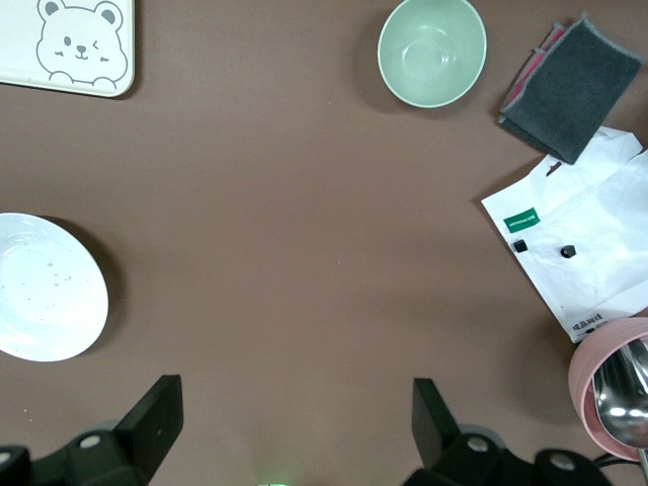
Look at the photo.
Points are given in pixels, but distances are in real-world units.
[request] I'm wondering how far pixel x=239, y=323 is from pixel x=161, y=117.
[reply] 30.5 centimeters
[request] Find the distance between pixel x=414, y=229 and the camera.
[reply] 53.7 centimeters
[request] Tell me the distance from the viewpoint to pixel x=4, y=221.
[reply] 51.9 centimeters
